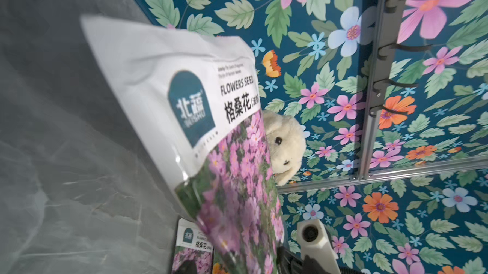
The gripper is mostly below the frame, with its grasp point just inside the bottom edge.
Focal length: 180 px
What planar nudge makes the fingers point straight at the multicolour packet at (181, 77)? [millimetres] 27 mm to the left, 84 mm up
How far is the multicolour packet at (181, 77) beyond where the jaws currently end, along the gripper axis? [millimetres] 13 mm
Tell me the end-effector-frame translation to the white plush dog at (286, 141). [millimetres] 63 mm to the right, 33 mm down, 270 mm forward
